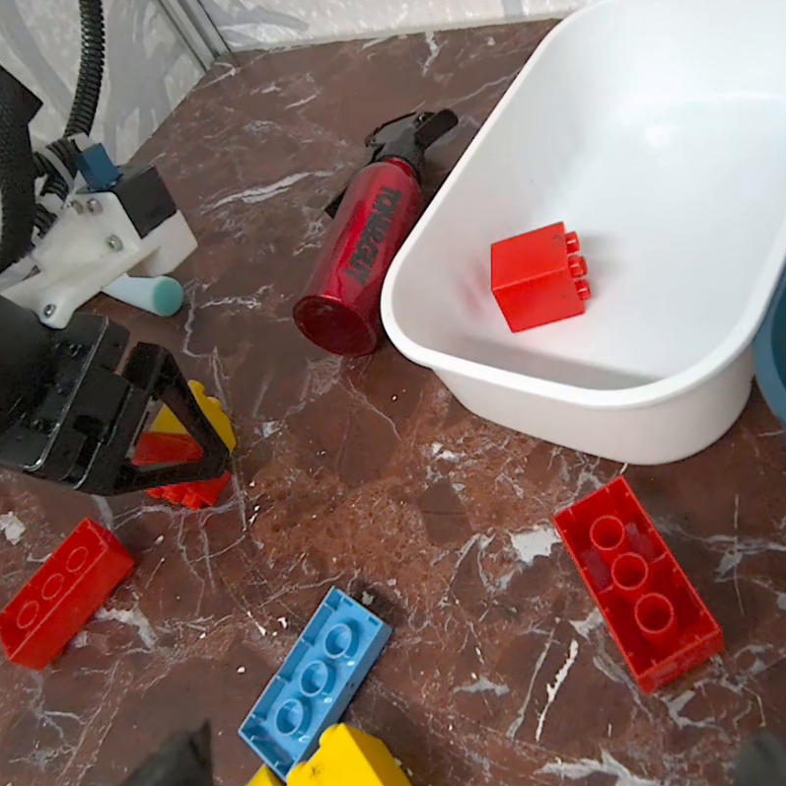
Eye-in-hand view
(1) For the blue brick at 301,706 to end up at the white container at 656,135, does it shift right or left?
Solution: right
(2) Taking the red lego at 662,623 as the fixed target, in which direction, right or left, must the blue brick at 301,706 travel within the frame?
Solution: right
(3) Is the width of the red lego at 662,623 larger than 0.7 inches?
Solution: yes
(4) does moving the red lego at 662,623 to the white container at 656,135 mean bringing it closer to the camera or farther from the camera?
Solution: farther
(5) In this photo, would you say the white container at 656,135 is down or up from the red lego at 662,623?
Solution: up
